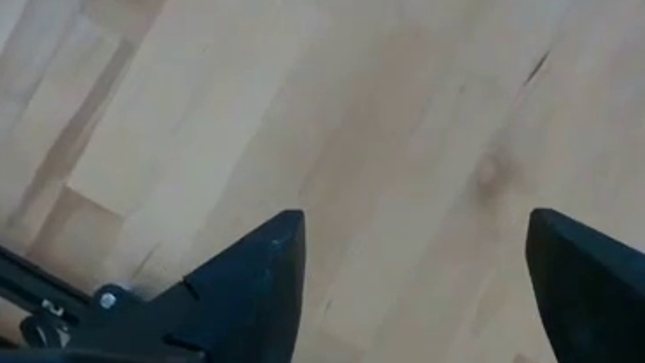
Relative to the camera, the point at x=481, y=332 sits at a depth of 40.2 cm.
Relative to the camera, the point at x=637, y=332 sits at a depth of 6.8 cm.
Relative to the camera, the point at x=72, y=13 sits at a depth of 38.2 cm.
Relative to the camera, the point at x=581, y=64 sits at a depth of 37.4 cm.
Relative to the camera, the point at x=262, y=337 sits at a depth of 7.9 cm.
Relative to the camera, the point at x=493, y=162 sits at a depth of 38.5 cm.
